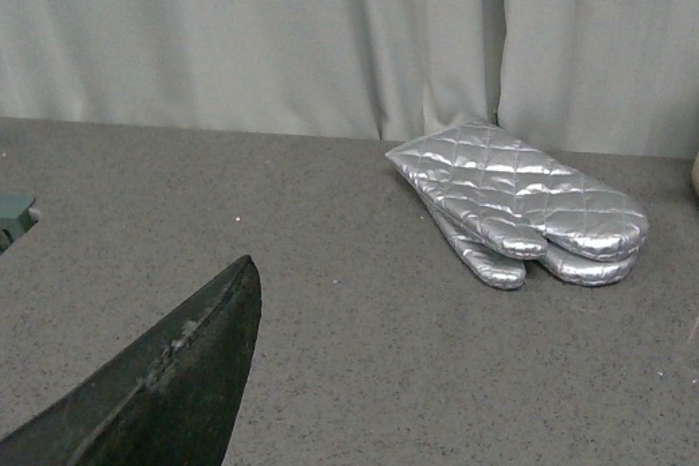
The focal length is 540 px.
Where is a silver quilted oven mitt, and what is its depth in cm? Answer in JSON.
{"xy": [504, 194], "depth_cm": 56.1}
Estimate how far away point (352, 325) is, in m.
0.447
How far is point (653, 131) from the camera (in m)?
0.670
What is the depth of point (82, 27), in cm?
64.6
